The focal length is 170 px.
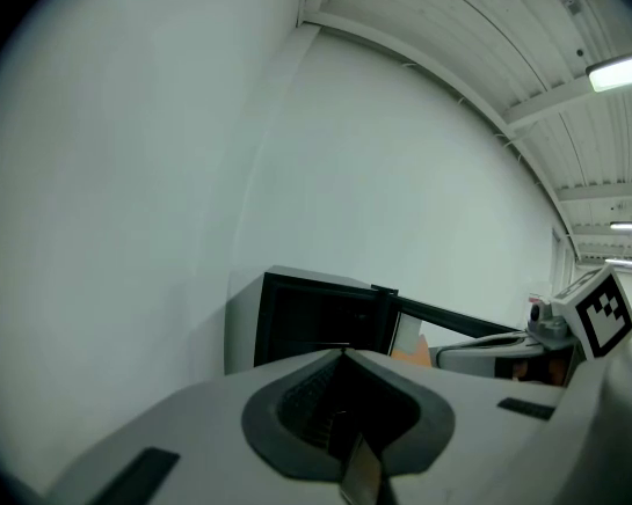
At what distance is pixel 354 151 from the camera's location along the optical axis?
0.850m

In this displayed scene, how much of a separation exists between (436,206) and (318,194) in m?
0.742

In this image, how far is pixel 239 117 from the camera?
2.300ft

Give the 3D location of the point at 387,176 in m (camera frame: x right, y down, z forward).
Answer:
(0.385, -0.426, 0.876)

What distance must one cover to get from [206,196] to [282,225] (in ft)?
1.144

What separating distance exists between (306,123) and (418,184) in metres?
0.714

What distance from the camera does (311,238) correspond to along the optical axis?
816mm

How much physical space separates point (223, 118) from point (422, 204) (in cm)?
109.0

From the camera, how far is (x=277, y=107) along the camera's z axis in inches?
30.73

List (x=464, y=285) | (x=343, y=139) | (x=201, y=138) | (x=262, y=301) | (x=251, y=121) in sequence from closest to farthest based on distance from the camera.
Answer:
(x=262, y=301), (x=201, y=138), (x=251, y=121), (x=343, y=139), (x=464, y=285)

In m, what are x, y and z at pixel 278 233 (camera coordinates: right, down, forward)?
(-0.168, -0.087, 0.794)

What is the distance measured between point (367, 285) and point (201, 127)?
0.787m

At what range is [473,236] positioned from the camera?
0.983 m

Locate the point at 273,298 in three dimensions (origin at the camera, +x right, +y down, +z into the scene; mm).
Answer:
(-113, 118, 446)

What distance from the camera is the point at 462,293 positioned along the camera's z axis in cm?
96.4

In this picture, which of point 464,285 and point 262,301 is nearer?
point 262,301

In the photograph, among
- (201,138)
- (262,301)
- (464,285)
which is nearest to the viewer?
(262,301)

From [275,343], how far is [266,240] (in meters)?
0.463

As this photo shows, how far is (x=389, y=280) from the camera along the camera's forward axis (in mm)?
872

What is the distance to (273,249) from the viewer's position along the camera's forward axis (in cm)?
79.0

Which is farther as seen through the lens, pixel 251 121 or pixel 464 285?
pixel 464 285

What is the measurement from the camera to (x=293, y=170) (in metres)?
0.804
